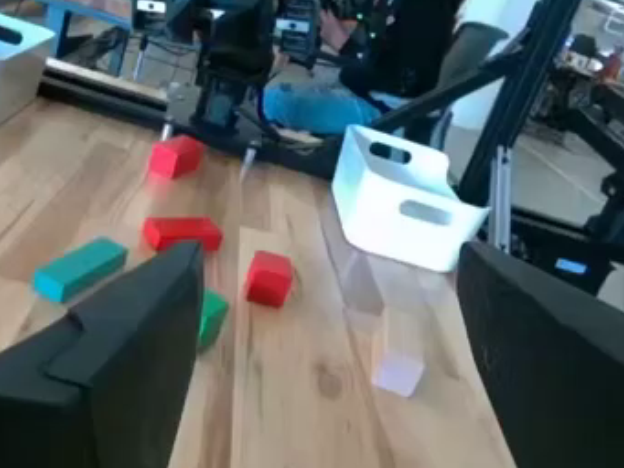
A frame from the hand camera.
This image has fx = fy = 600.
Operator: In this wrist-cam shot, is the green bar block seen at (216, 306) on the left or the right side of the fingers?
A) left
B) right
Robot: A
Operator: gripper cam: up or down to line up with the green bar block seen at (216, 306)?
A) down
B) up
Robot: A
Operator: Project the fingertip-to-green bar block seen at (216, 306) vector onto the approach axis: how long is it?
A) 237 millimeters
B) 136 millimeters
C) 79 millimeters
D) 45 millimeters
Robot: A
